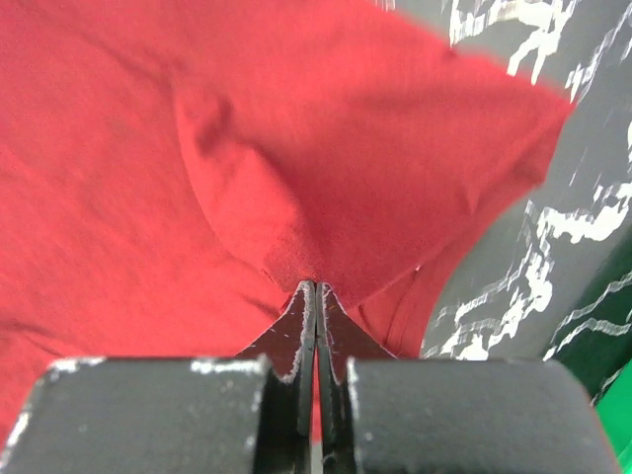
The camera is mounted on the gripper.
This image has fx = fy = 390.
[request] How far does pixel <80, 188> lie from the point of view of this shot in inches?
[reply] It's 10.6 inches away.
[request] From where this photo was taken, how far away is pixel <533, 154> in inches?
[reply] Looks like 10.4 inches.
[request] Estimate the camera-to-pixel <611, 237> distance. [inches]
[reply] 11.3 inches from the camera.
